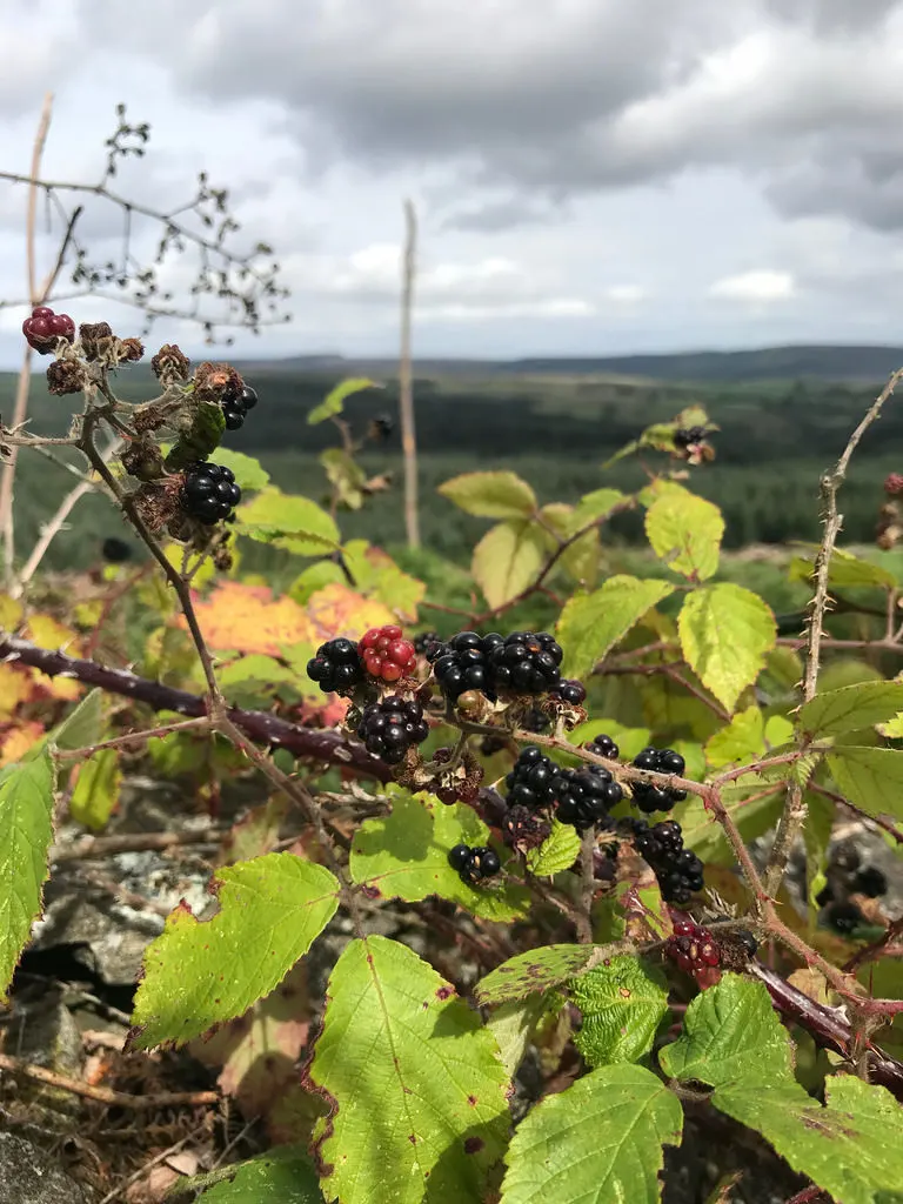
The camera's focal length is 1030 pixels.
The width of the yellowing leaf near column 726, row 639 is 32 millimeters.
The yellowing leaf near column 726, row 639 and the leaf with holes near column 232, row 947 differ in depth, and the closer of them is the leaf with holes.
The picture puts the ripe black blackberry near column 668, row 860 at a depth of 267 millimeters.
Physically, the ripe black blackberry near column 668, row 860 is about 23 millimeters in length.
